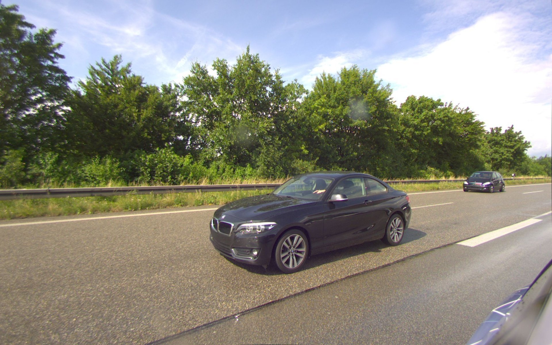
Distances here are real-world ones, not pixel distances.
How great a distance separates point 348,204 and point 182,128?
15998 mm

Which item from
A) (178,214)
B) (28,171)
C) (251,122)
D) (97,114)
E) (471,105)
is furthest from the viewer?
(471,105)

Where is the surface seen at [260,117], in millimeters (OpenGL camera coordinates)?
(-864, 3635, -20696)

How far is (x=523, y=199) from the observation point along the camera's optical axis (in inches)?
600

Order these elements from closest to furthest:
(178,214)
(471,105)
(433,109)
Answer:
1. (178,214)
2. (433,109)
3. (471,105)

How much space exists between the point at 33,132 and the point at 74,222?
692cm

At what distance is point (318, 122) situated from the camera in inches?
823

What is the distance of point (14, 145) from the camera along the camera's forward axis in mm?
11384

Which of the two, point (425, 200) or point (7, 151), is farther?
point (425, 200)

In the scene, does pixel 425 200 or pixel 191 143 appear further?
pixel 191 143

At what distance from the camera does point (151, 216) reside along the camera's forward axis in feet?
28.2

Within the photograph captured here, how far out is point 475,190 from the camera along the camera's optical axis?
21.2 m

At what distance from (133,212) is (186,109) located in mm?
13842

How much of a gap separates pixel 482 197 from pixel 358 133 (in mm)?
10495

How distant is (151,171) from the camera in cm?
1392

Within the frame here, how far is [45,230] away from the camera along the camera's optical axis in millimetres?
6565

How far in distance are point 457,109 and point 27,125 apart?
40553 millimetres

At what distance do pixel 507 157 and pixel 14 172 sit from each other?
60082 millimetres

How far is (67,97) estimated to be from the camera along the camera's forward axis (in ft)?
51.8

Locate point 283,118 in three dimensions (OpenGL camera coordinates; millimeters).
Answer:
(761, 3473, -20278)

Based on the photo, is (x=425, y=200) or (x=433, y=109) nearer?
(x=425, y=200)

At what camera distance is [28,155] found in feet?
40.0

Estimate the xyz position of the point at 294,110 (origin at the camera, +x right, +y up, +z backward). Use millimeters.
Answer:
(1699, 4372, -22228)
